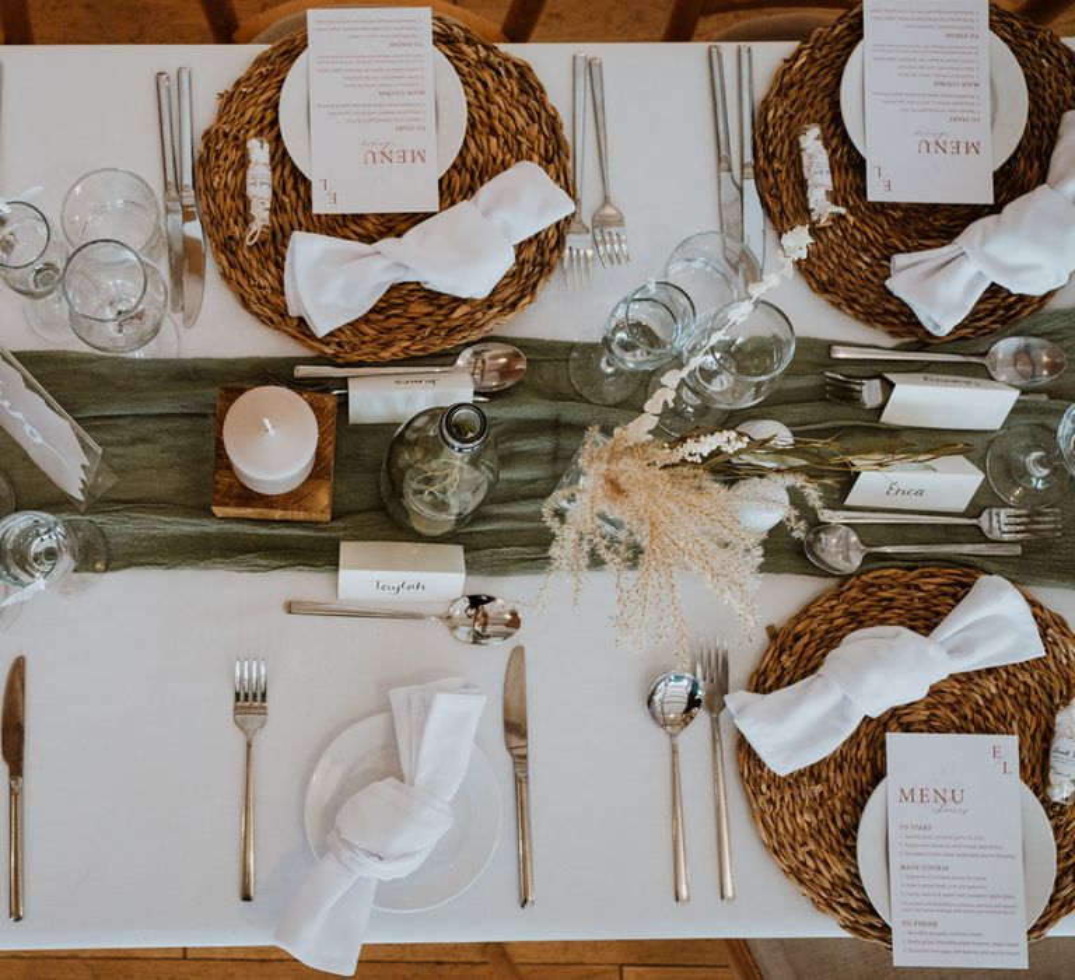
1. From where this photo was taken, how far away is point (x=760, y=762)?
1.20 metres
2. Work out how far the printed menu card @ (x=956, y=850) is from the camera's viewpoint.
1.17 metres
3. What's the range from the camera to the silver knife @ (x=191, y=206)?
1.24 metres
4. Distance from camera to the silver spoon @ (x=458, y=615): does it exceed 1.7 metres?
No
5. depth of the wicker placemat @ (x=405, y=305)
1.21 metres
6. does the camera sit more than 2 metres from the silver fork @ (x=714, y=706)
No
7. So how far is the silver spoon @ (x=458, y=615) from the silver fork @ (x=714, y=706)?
0.22 metres
